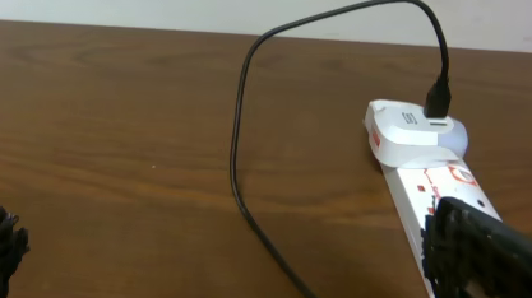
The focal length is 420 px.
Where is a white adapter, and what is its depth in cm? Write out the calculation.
Pixel: (419, 144)
Endpoints: (390, 191), (463, 162)
Apparent size = √((463 − 390)² + (191 − 162)²) = 79 px
Physical size ≈ 6.5 cm
Depth = focal length × physical size ÷ apparent size = 420 × 6.5 ÷ 79 = 34.6 cm
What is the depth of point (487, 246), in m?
0.07
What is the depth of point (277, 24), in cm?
60.0
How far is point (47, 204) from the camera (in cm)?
32.8
